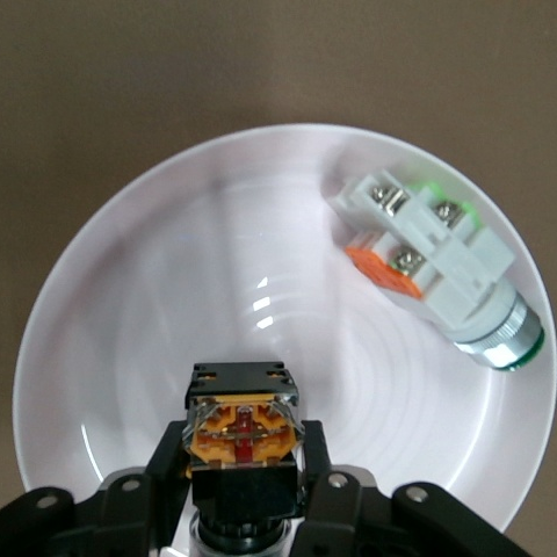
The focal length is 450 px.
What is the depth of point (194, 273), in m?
0.152
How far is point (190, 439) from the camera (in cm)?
13.9
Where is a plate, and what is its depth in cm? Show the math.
Pixel: (214, 261)
Edge pixels: (36, 301), (555, 336)
Apparent size = sqrt((555 - 36)**2 + (336 - 301)**2) = 520 px
Actual size ~ 17.4 cm
Depth = focal length * actual size / apparent size = 450 * 17.4 / 520 = 15.1 cm
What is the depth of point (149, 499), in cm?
11.0
